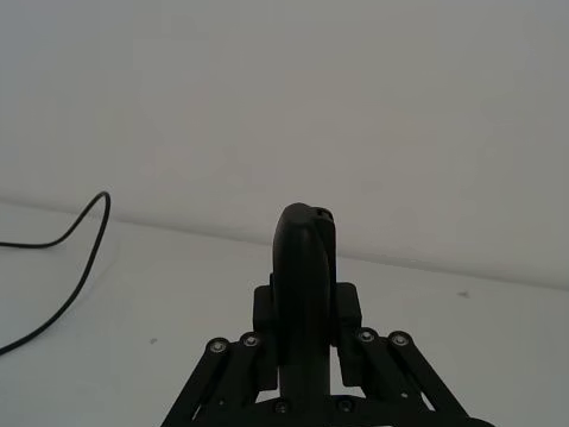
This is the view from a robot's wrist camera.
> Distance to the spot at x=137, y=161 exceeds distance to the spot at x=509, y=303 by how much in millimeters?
82 millimetres
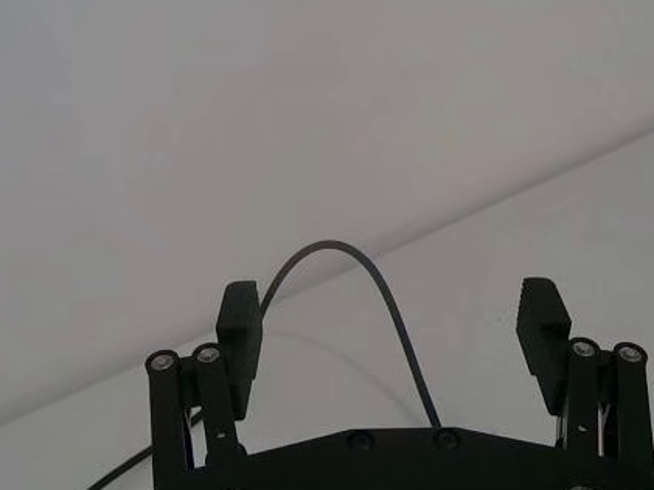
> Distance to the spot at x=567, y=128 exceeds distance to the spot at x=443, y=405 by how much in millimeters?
173 millimetres
